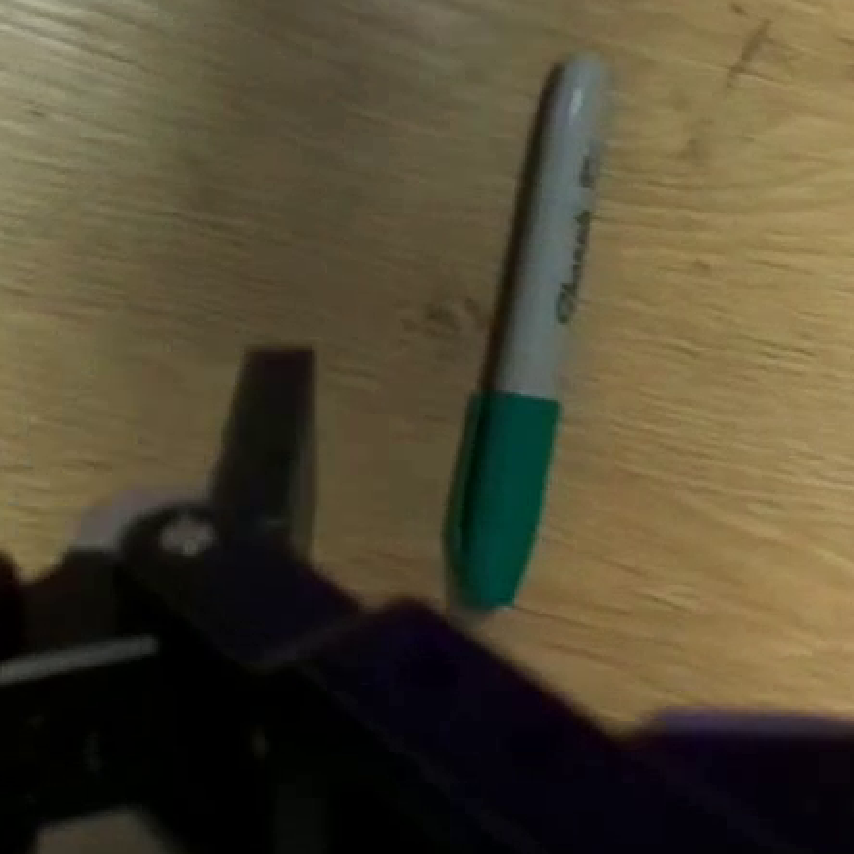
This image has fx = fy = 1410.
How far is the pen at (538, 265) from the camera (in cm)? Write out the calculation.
Real span ≈ 13.9 cm
Opposite edges: (478, 607), (576, 54)
Apparent span = √((576 - 478)² + (607 - 54)²) = 562 px
Depth = focal length · real span / apparent span = 1410 · 13.9 / 562 = 34.9 cm
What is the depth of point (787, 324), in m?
0.373
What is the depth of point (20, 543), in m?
0.332
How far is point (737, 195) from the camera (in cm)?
37.1
